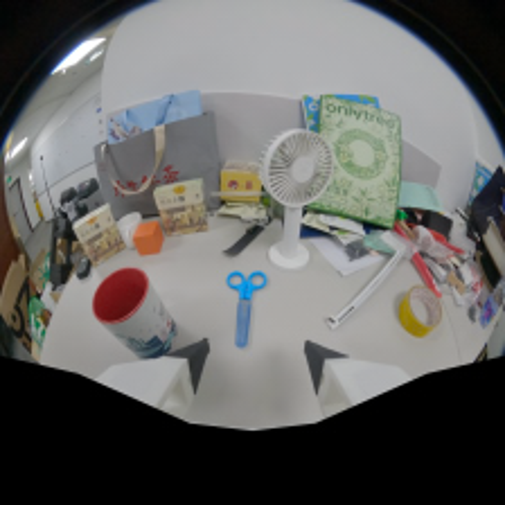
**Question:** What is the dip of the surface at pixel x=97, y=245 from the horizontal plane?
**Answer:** 88 deg

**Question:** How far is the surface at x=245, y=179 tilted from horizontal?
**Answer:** 86 deg

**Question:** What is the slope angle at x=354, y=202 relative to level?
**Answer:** 66 deg

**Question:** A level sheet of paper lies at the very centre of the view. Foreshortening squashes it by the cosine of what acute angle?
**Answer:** 50 deg

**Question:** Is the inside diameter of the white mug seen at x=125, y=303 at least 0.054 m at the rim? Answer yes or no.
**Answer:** yes

